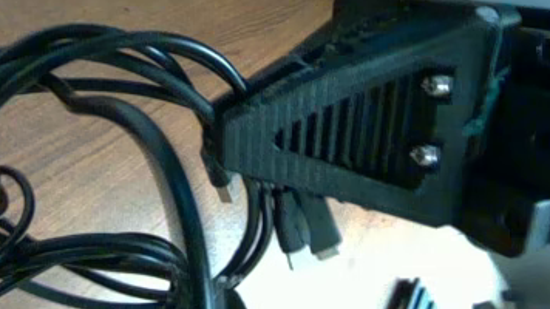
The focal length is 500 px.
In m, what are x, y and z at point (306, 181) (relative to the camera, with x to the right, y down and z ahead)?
(0.008, 0.007, 0.142)

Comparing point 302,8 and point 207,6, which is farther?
point 302,8

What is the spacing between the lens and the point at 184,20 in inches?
18.69

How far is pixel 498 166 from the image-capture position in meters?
0.158

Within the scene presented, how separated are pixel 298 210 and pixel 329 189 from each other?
17 mm

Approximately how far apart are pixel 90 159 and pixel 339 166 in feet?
0.853

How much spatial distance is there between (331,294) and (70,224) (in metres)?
0.272

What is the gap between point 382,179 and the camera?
151 mm

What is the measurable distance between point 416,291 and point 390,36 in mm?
490

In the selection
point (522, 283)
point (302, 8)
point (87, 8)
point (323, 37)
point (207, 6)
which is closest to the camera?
point (323, 37)

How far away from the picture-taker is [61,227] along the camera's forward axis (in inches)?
12.73

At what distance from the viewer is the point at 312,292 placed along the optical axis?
0.483 metres

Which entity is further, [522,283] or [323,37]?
[522,283]

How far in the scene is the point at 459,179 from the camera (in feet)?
0.511

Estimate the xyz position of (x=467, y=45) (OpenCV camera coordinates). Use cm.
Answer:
(5.1, -3.0, 14.1)

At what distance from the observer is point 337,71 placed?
134 millimetres

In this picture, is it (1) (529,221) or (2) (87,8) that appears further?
(2) (87,8)

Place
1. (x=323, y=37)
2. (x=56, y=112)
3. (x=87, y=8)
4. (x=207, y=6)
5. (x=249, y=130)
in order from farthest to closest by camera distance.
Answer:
(x=207, y=6) → (x=87, y=8) → (x=56, y=112) → (x=323, y=37) → (x=249, y=130)

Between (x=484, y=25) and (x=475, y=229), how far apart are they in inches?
2.37

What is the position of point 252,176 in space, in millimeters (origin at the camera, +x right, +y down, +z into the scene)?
(-7, 6, 138)

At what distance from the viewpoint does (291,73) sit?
13.8cm

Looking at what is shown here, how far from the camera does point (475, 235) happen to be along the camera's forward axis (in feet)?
0.523

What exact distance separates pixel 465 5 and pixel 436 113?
0.031 metres
